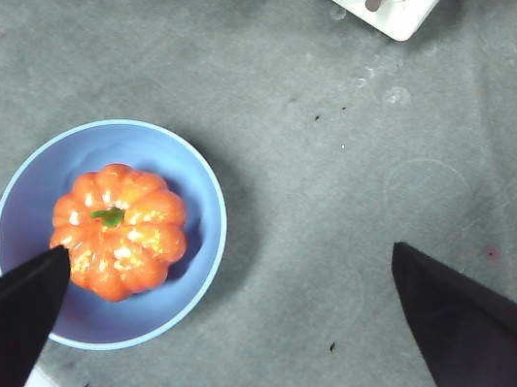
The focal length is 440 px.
How far does the blue bowl seen at (91, 323) sit from the orange pumpkin seen at (120, 221)?
1: 13 cm 2: 6 cm 3: 3 cm

2: 6 cm

Determine whether the orange pumpkin is narrower than 5 cm.
1: Yes 2: No

2: No

